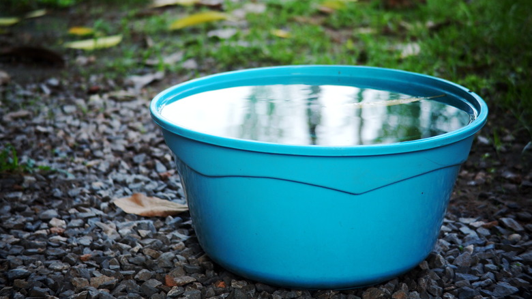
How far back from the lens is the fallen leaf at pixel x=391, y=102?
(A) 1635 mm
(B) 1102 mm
B
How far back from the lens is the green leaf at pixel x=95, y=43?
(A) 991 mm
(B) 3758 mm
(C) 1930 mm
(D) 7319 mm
C
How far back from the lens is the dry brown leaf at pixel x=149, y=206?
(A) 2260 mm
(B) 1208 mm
B
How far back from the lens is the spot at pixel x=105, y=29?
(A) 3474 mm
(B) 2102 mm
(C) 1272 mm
B
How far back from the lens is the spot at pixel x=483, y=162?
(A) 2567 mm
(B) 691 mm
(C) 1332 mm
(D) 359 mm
C
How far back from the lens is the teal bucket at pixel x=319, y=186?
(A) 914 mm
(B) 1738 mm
A
